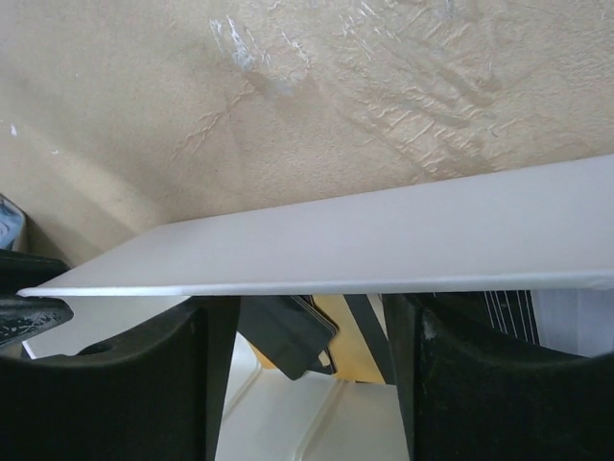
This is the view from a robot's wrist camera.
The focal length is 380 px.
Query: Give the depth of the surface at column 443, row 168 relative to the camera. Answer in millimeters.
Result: 141 mm
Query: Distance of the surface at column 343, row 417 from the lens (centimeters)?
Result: 18.1 cm
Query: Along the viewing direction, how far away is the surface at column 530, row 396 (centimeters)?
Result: 5.0 cm
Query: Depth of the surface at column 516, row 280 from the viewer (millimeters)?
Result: 77 mm
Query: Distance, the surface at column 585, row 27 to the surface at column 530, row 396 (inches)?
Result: 4.4 in
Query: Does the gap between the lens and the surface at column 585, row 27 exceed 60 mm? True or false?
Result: True
